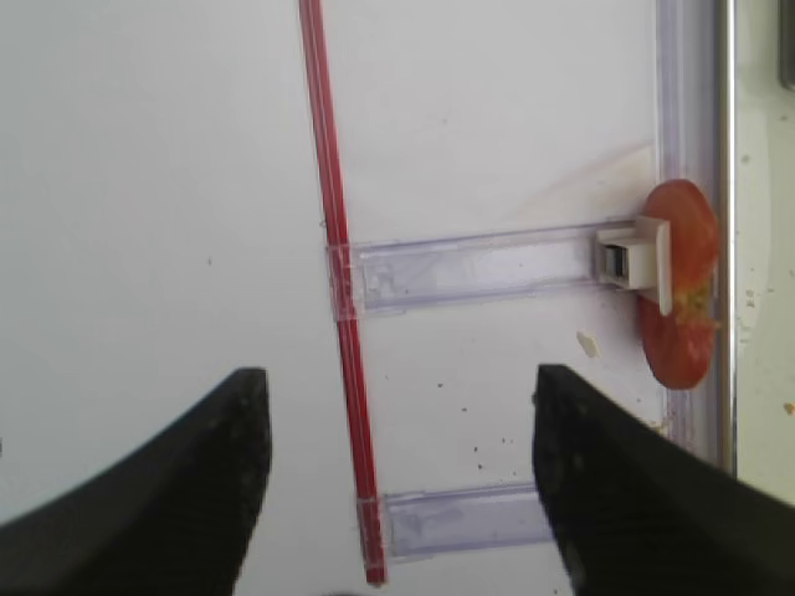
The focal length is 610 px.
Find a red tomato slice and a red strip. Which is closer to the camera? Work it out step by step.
Red tomato slice: pixel (680, 338), depth ≈ 26.1 cm
Red strip: pixel (365, 527), depth ≈ 33.6 cm
Depths: 26.1 < 33.6
Answer: red tomato slice
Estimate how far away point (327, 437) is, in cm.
32.8
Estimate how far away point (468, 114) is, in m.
0.30
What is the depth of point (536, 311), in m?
0.31
